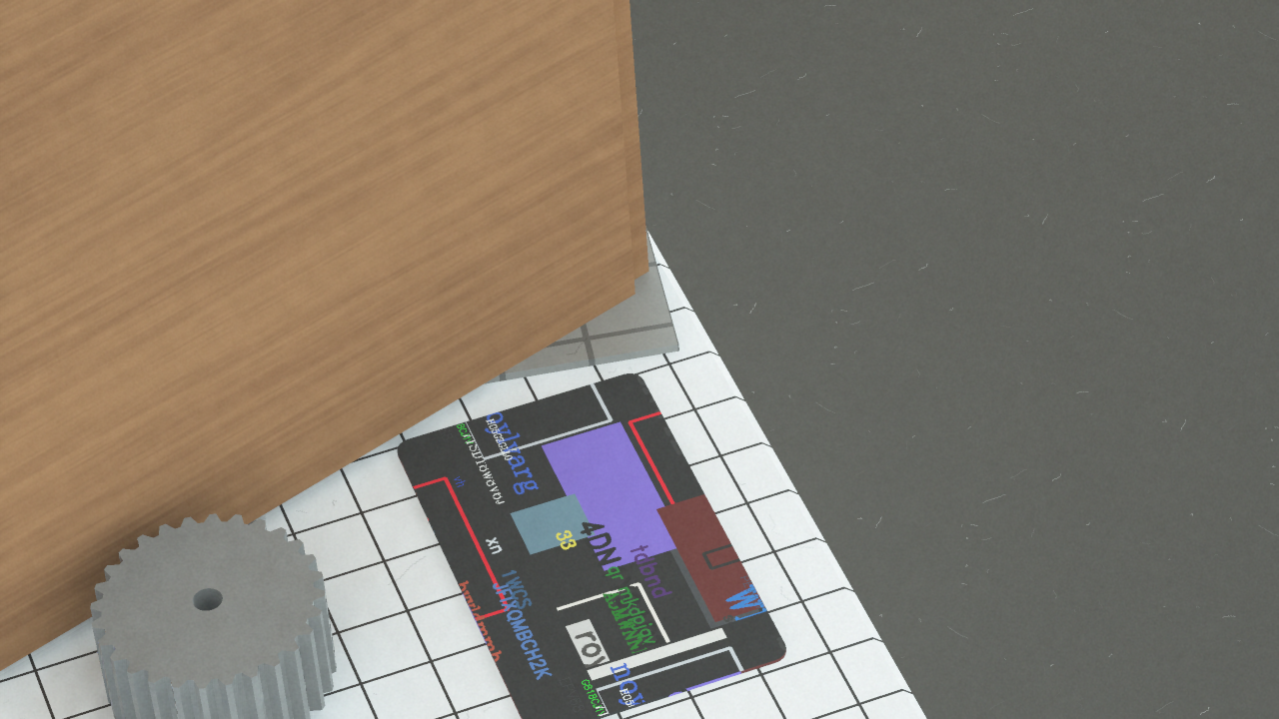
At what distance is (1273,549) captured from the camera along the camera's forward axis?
213.1cm

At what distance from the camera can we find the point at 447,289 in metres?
0.887

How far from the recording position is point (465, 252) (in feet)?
2.902

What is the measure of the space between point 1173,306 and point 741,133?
264mm

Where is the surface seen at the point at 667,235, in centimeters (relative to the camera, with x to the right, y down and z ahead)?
(1.5, -6.6, 231.3)

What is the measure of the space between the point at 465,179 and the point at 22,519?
111mm

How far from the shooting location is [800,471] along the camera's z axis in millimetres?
2185

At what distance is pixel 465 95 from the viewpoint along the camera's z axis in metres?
0.858

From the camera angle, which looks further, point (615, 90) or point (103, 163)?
point (615, 90)

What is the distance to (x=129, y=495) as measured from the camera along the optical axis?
85.9 centimetres

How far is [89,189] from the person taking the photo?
805 mm

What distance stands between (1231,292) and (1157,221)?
6.5 centimetres

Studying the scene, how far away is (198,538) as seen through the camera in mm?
857

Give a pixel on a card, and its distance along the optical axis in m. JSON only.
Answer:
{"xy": [589, 552], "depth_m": 0.878}

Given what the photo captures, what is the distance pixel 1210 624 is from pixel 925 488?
163 mm

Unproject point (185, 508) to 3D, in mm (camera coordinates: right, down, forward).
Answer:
(-90, 30, 872)

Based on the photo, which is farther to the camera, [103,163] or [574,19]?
[574,19]

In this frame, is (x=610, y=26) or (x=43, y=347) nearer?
(x=43, y=347)
